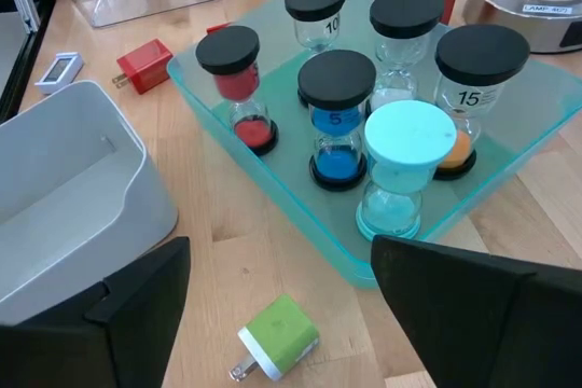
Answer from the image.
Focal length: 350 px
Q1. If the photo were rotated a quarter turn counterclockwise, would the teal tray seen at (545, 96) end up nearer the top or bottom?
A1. top

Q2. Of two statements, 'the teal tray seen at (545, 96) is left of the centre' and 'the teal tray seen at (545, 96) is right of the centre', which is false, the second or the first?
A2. the first

